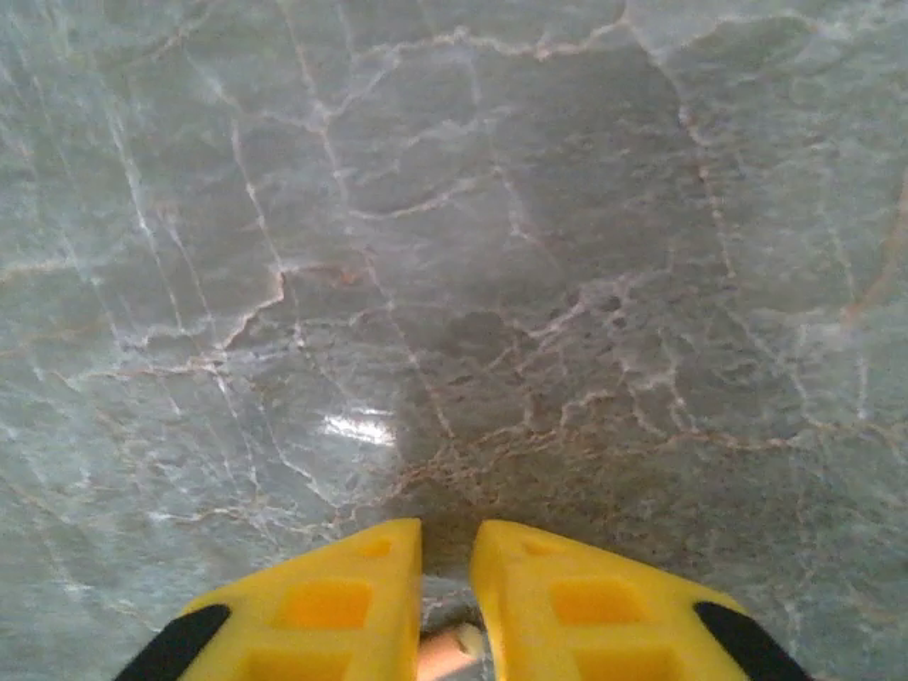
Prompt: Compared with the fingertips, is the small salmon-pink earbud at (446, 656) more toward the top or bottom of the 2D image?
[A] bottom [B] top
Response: [A] bottom

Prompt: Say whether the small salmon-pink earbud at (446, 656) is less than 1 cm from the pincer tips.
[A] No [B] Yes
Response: [A] No

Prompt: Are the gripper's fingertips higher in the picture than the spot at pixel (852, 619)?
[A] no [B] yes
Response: [B] yes

